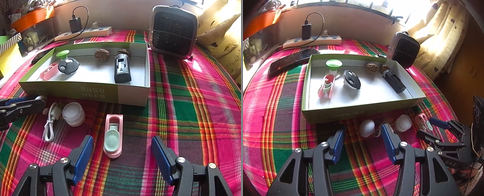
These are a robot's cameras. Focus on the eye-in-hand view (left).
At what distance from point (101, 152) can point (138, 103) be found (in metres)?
0.08

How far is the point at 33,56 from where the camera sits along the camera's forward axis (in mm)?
355

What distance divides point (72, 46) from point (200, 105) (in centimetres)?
30.3

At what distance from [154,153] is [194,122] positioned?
0.264 feet

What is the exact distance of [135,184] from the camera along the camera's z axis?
88 mm

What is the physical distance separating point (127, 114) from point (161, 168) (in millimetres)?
83

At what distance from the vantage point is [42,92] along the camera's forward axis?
169mm

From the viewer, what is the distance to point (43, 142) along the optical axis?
0.12m

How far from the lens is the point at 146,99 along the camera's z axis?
0.14 metres

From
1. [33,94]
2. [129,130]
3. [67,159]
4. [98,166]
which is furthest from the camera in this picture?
[33,94]

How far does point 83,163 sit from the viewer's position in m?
0.08

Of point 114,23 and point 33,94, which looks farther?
point 114,23

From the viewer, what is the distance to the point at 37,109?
0.12m

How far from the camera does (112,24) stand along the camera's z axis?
49.9 centimetres

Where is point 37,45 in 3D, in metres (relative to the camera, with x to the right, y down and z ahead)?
(-0.443, -0.297, 0.444)

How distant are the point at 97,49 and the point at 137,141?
0.727ft

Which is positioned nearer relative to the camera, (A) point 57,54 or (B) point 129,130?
(B) point 129,130

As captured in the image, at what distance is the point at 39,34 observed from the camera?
0.42m

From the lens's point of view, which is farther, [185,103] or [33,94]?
[33,94]

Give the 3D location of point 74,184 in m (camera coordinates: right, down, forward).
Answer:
(-0.031, 0.055, 0.054)

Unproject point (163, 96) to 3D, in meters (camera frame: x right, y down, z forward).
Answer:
(0.066, -0.003, 0.167)

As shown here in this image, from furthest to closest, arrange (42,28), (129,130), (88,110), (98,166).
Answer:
(42,28) → (88,110) → (129,130) → (98,166)
